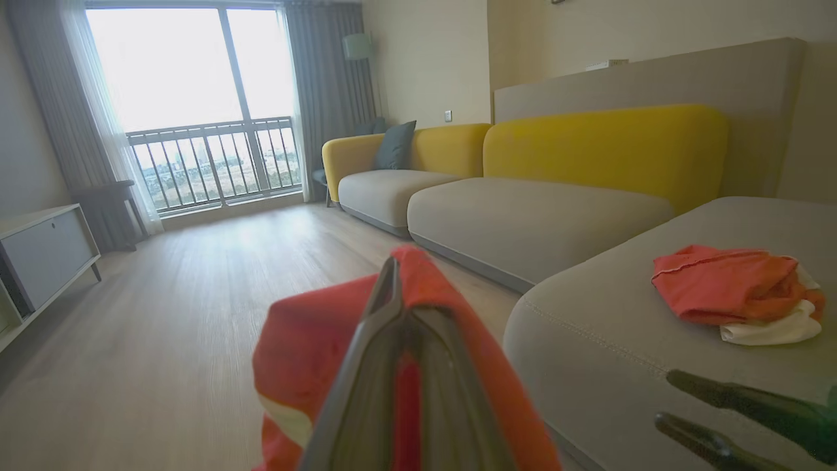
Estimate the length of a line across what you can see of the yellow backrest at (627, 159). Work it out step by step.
True size ~ 113.6 cm
Endpoints: (484, 159), (723, 159)
Size in the image = 723 - 484 = 239 px
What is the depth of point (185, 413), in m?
0.900
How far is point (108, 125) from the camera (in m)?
2.663
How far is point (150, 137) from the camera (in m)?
3.023
